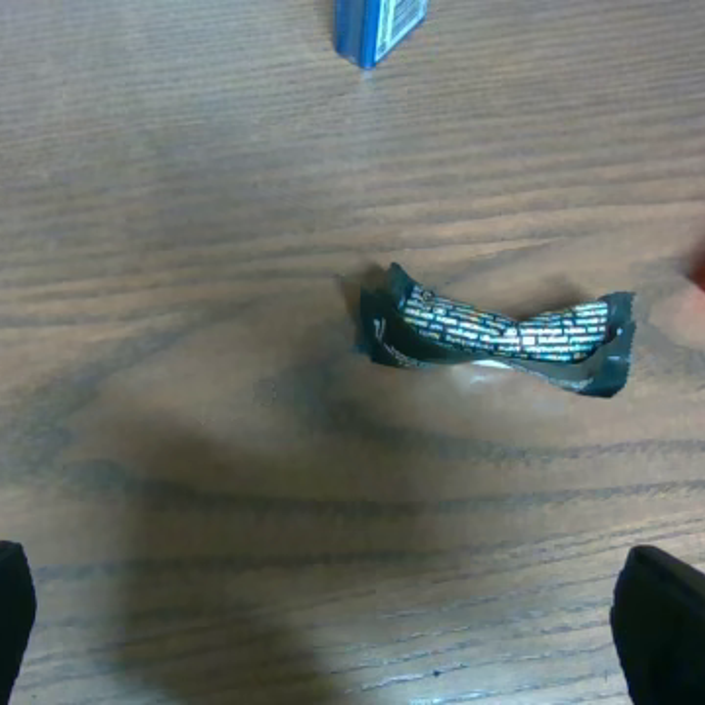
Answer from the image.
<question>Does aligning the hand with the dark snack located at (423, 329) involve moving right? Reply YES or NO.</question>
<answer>YES</answer>
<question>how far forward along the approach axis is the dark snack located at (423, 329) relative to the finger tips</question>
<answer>3.7 inches</answer>
